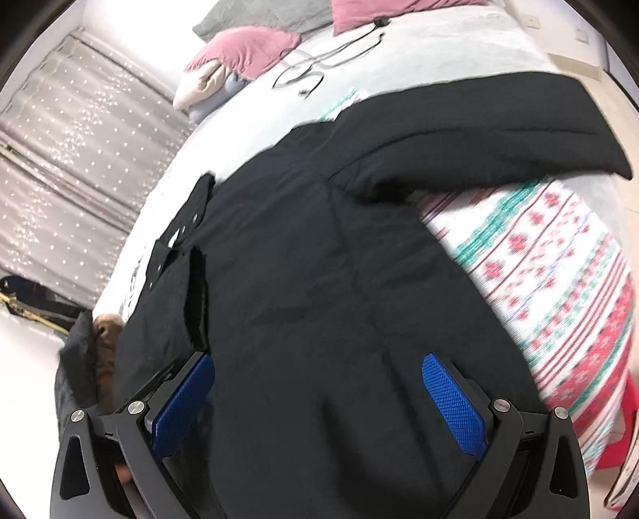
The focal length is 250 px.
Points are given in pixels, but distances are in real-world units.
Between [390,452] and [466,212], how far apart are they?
0.173m

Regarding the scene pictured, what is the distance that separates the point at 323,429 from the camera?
13.3 cm

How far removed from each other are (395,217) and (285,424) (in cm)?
17.3

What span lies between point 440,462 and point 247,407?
15.2cm

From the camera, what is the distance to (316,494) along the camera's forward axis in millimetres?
106

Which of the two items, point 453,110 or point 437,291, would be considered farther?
point 453,110

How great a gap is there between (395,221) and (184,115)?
2.604 metres

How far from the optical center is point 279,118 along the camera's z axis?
44.2cm

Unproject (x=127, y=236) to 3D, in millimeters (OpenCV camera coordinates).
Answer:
(-1675, -245, 1702)

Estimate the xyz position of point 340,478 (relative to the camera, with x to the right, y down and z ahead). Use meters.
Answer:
(0.013, 0.132, 0.107)

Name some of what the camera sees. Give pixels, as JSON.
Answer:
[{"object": "cable", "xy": [314, 64]}, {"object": "bed", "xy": [562, 280]}]

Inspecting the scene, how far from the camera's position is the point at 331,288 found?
179 mm

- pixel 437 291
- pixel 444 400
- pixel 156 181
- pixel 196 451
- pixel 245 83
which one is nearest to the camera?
pixel 444 400

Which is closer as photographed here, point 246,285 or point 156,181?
point 246,285

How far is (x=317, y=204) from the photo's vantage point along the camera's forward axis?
220mm

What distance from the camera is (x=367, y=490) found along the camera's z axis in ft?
0.310

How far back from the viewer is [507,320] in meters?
0.119

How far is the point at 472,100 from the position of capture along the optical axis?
0.583 feet
